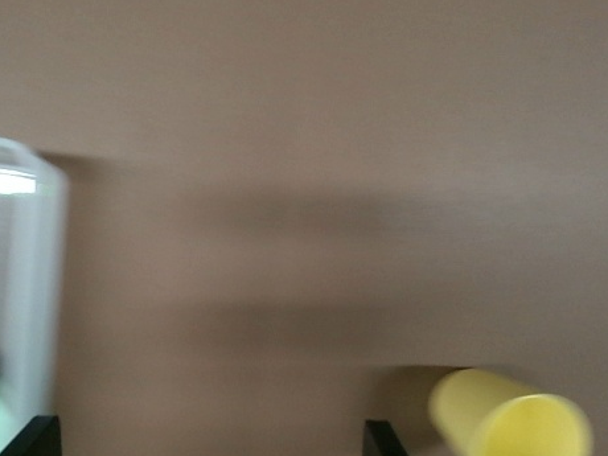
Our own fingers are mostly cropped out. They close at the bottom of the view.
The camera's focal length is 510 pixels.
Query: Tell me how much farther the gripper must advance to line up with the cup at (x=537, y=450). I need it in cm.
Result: 19.0 centimeters.
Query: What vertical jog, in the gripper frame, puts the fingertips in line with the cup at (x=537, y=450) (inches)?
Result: Down 3.7 inches.
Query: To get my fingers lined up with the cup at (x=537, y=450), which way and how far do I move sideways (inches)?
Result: Right 8.6 inches.
